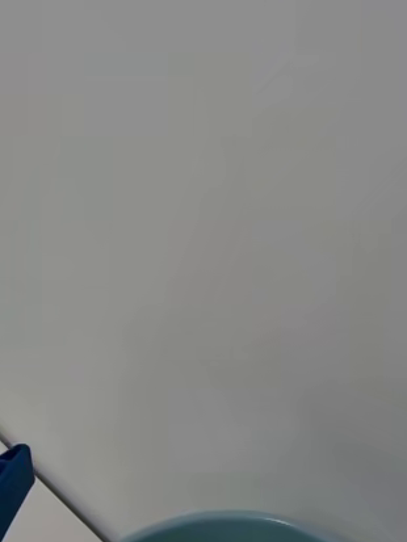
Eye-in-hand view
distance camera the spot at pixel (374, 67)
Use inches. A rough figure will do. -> Around 6 inches.
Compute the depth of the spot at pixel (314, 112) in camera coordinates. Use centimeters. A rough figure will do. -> That's 17 centimeters.
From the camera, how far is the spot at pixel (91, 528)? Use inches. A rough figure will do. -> Maybe 21 inches.
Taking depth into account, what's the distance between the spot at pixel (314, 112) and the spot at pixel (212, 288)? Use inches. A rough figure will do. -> Around 4 inches, point to point.
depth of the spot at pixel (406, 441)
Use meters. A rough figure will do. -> Its depth is about 0.19 meters.
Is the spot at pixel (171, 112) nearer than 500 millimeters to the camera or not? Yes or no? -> yes
